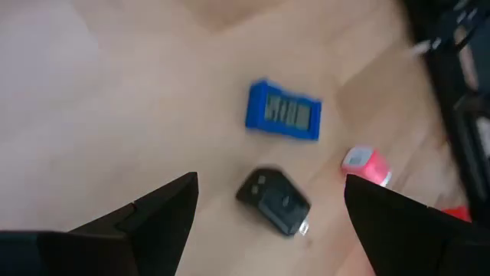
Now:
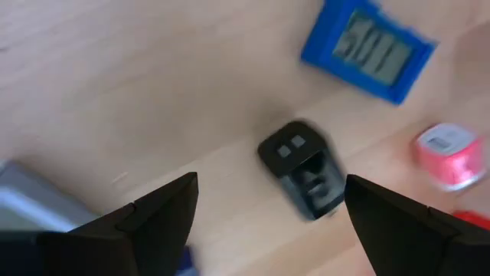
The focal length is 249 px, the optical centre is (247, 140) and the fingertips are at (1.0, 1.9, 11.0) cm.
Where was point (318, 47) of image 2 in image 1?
[255, 116]
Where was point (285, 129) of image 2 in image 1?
[252, 175]
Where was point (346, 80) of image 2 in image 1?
[279, 132]
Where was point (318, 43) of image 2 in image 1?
[254, 114]
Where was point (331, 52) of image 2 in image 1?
[263, 118]
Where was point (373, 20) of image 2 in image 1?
[280, 95]
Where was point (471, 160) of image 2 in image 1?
[376, 165]
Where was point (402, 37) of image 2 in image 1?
[301, 101]
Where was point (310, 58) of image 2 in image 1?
[252, 124]
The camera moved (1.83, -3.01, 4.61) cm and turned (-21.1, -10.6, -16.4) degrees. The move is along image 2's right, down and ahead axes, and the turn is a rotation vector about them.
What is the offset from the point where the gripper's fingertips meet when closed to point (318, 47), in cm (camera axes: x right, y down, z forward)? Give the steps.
Match in image 1: (255, 116)
Lens distortion: small, but the point shifts too little to triangulate reliably
Estimated depth ~ 11.0 cm
Right of the camera = (x - centre x) * depth / focal length = (318 - 247) * 11.0 / 249 = 3.1 cm
Down from the camera = (y - centre y) * depth / focal length = (47 - 140) * 11.0 / 249 = -4.1 cm
Offset = (right, down, depth) - fingertips = (3.1, -4.1, 11.0) - (1.0, 1.9, 11.0) = (2.1, -6.0, 0.0) cm
Is that point where the fingertips would close? no
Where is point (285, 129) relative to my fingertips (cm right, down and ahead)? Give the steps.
Match in image 1: (252, 175)
Lens distortion: small
Corrected for the turn = (252, 175) rotated by (21.1, 10.6, 16.4) degrees = (302, 90)
Parallax in y = 90 - 129 = -39 px
Pixels from centre = 90 - 140 = -50 px
Depth = (focal length * move down - pixels from centre * move ahead) / parallax = (249 * (-3.01) - (-50) * 4.61) / (-39) = (-749.49 - (-230.5)) / (-39) = -518.99 / (-39) = 13.3 cm
Right of the camera = (x - centre x) * depth / focal length = (285 - 247) * 13.3 / 249 = 2.0 cm
Down from the camera = (y - centre y) * depth / focal length = (129 - 140) * 13.3 / 249 = -0.6 cm
Offset = (right, down, depth) - fingertips = (2.0, -0.6, 13.3) - (1.0, 1.9, 11.0) = (1.0, -2.5, 2.3) cm
Is that point where the fingertips would close? no
